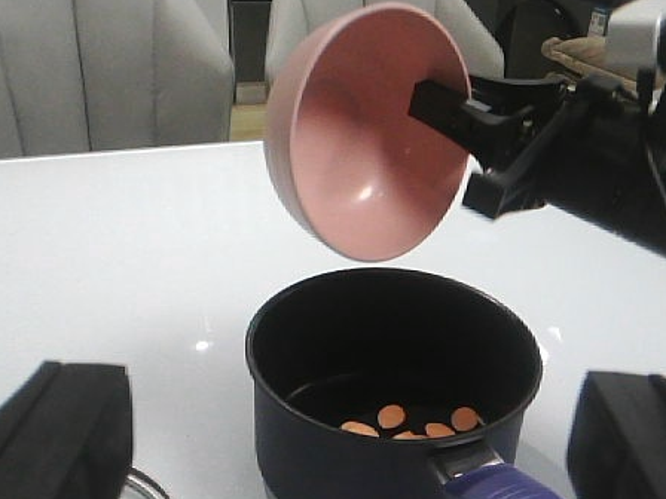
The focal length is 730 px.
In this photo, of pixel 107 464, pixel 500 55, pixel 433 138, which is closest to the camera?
pixel 107 464

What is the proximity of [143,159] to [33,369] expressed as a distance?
0.400 metres

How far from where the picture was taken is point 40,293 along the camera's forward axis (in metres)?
0.614

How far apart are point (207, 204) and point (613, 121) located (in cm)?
50.9

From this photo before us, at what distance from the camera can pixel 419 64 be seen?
15.34 inches

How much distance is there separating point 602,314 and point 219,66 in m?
0.861

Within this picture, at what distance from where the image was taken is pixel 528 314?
605mm

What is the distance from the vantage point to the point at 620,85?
0.349m

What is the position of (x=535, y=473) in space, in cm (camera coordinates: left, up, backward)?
(-12.5, -13.7, -44.7)

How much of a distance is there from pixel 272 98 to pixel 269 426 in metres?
0.174

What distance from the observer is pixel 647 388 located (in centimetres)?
9.8

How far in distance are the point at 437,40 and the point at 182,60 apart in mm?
982

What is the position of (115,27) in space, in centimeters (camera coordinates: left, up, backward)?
(38.0, 38.8, -129.0)

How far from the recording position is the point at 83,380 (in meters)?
0.100

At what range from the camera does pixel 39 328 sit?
1.869 ft

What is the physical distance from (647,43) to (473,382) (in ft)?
0.825

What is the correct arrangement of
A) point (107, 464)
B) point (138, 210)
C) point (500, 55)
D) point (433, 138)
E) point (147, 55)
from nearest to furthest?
point (107, 464) < point (433, 138) < point (138, 210) < point (147, 55) < point (500, 55)

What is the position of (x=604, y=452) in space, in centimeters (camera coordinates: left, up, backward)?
(-3.6, -2.7, -9.5)

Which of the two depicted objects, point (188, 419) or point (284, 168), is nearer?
point (284, 168)

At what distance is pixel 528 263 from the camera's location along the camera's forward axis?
2.253ft

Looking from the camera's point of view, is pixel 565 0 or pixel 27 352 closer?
pixel 27 352

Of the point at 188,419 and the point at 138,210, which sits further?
the point at 138,210

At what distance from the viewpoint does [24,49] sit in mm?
1241
